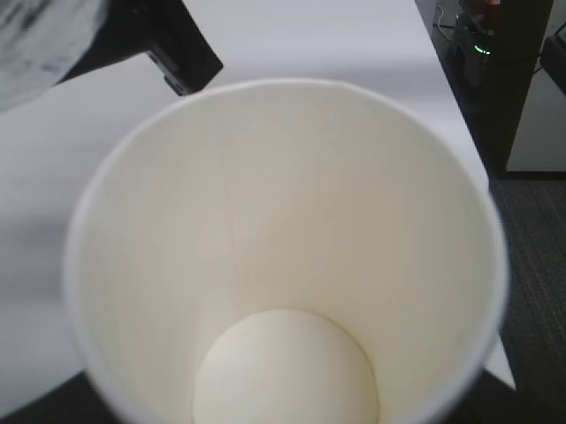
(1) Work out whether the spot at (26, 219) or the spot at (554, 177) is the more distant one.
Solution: the spot at (554, 177)
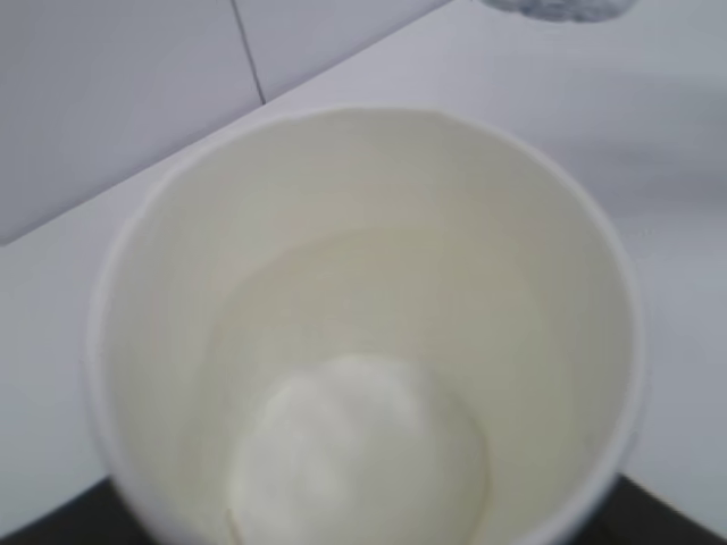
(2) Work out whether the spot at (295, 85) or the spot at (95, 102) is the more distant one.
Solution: the spot at (295, 85)
